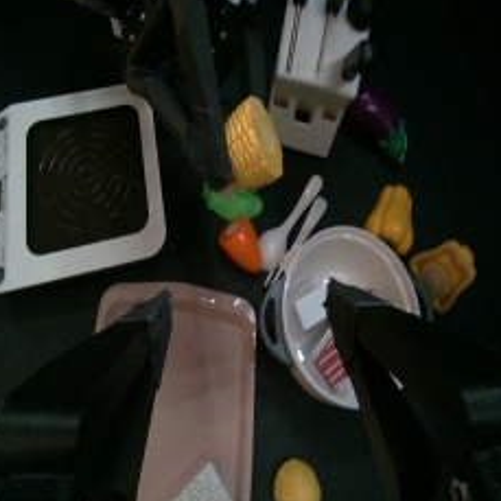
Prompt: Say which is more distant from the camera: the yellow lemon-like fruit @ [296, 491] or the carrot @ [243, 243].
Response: carrot

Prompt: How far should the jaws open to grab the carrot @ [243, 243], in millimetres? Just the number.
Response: 31

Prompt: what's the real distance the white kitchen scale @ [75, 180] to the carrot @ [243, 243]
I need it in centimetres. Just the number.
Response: 16.8

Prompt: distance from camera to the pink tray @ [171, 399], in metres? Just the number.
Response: 0.304

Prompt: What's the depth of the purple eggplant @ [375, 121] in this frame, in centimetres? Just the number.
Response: 37.4

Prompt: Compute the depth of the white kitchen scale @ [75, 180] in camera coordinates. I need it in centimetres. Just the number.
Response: 32.9

